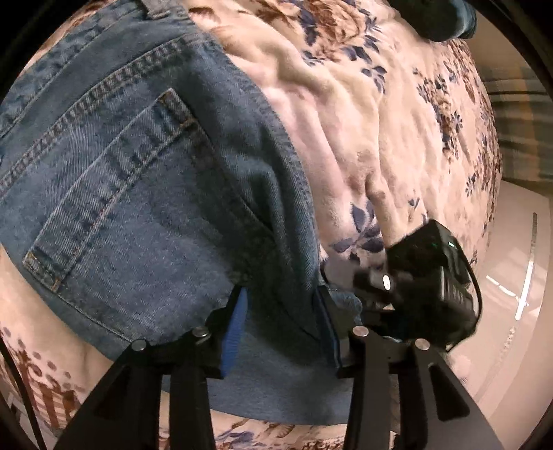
more distant of pixel column 215, row 331 / pixel column 310, row 261:
pixel column 310, row 261
pixel column 427, row 207 depth from viewpoint:
10.2 inches
distance camera to pixel column 369, row 236:
7.8 inches
pixel column 406, row 158 depth estimate:
8.4 inches
